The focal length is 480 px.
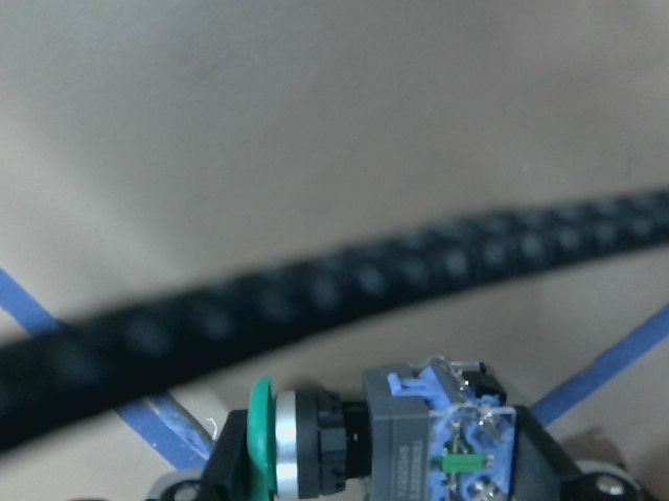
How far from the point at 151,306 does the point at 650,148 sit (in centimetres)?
16.4

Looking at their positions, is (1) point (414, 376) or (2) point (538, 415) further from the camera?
(2) point (538, 415)

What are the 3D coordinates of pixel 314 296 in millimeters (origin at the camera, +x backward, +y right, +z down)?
(-156, -8, 14)

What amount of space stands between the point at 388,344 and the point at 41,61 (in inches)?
5.33

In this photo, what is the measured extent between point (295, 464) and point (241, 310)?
0.052 metres

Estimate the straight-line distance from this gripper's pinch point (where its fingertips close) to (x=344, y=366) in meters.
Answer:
0.022

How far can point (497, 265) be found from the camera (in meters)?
0.155

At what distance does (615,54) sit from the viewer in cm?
14.2

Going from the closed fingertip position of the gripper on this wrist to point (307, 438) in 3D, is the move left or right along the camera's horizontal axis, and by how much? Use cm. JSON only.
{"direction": "left", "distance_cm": 2.0}

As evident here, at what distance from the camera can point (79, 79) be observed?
0.140 m

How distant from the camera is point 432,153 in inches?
5.80

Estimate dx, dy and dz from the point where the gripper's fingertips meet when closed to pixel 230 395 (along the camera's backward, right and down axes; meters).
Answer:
(-0.003, -0.048, -0.009)

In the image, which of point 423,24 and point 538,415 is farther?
point 538,415

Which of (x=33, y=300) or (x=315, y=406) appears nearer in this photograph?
(x=315, y=406)

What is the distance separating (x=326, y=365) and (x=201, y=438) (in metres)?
0.051

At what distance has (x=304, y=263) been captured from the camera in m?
0.154

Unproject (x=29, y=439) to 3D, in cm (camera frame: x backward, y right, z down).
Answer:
(-15.9, -10.1, 6.2)

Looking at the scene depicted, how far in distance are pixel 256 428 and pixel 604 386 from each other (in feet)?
0.390

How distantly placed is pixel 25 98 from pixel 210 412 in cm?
11.3

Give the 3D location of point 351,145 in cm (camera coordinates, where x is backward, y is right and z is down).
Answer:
(-14.6, 0.4, -3.2)

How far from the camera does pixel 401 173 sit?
148mm

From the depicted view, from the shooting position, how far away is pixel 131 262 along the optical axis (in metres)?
0.153

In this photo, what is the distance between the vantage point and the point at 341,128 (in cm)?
14.5

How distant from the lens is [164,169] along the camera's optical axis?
14.7cm
